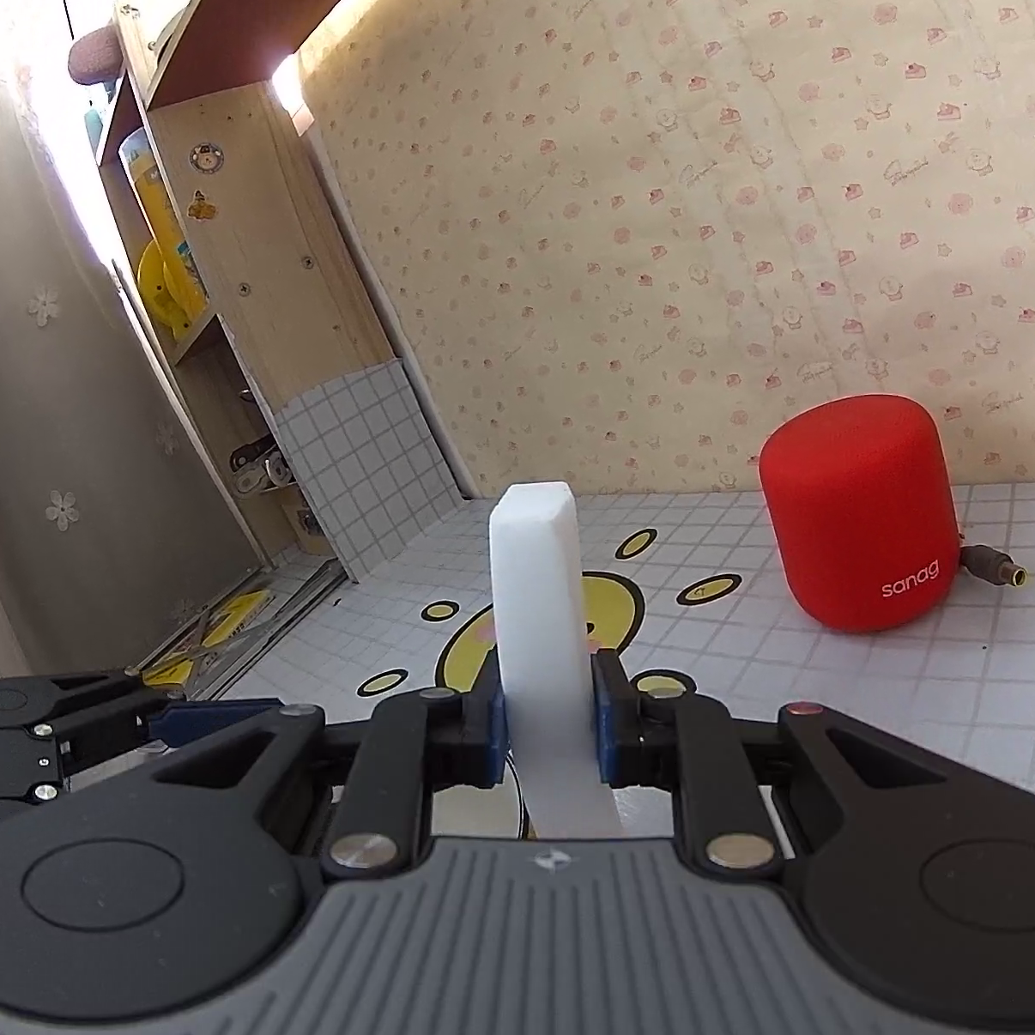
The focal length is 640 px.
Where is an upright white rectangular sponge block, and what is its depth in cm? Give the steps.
Location: (539, 603)
Opposite edges: (501, 670), (590, 657)
Size in the image = √((590 - 501)² + (670 - 657)²) = 90 px
True size ≈ 1.6 cm
Distance from the camera = focal length · true size / size in the image = 640 · 1.6 / 90 = 11.4 cm
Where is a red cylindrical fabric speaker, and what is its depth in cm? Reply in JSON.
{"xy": [862, 511], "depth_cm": 21.1}
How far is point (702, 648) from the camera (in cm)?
28.0
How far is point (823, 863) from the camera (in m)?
0.052
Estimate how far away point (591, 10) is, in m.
0.273
